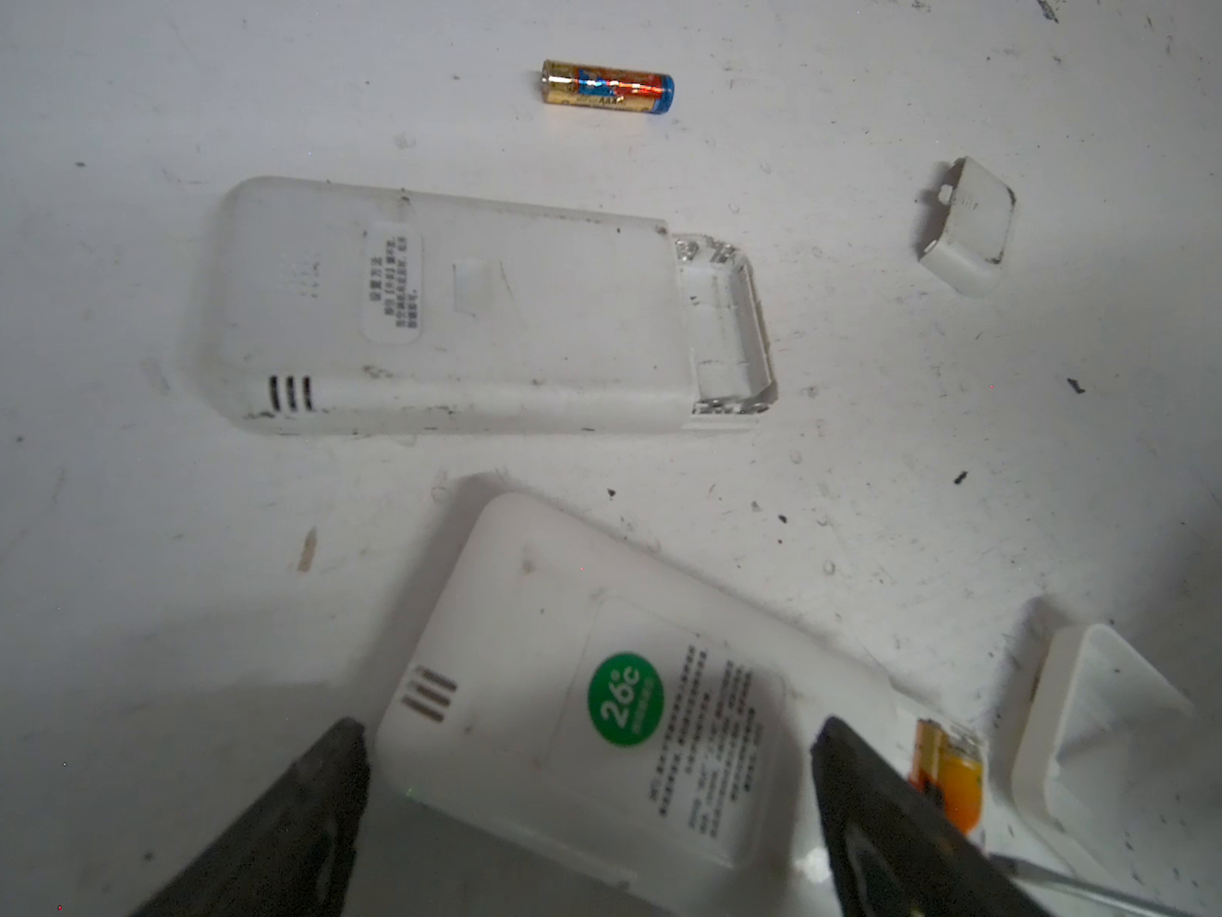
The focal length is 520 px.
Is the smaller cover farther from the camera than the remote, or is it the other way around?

the smaller cover

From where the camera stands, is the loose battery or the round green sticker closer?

the round green sticker

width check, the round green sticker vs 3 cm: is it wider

nope

